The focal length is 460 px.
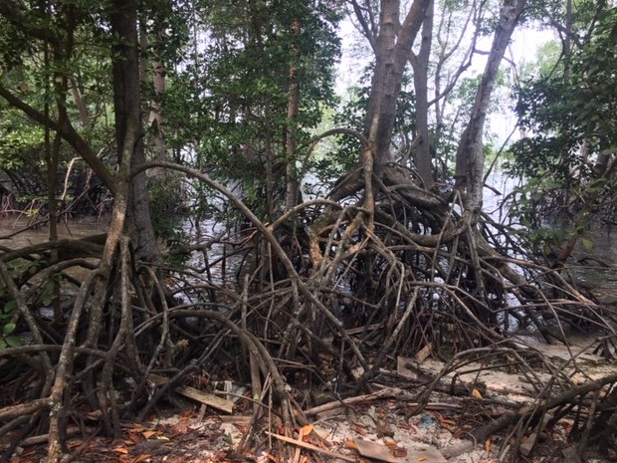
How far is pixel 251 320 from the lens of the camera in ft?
11.7

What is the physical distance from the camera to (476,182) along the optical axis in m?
4.88

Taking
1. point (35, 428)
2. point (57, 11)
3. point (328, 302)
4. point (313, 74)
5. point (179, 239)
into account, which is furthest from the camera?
point (313, 74)

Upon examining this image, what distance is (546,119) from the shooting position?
19.4ft

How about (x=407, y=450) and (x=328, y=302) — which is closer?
(x=407, y=450)

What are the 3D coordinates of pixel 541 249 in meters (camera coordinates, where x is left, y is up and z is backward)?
(-2.52, -0.19, -5.02)

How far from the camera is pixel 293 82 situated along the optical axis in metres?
5.17

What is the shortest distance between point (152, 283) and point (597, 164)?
5412mm

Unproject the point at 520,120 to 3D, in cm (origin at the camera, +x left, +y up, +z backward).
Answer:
(-294, 153, -640)

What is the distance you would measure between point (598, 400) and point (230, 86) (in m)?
3.73

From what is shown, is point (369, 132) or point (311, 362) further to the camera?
point (369, 132)

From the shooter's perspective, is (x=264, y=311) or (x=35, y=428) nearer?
(x=35, y=428)

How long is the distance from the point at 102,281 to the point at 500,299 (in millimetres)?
3560

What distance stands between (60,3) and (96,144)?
5884 millimetres

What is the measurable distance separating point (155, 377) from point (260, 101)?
9.33 feet

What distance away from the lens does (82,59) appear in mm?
3158

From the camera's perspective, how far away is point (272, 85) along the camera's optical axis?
4.33m

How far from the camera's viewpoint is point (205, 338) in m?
3.28

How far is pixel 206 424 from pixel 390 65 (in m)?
3.84

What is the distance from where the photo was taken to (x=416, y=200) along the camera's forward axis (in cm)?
522

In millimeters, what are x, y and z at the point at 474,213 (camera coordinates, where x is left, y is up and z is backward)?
(-1684, 183, -4713)

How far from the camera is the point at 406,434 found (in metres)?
2.58

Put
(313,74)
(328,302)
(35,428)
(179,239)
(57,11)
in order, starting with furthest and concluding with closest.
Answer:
(313,74) → (179,239) → (328,302) → (57,11) → (35,428)
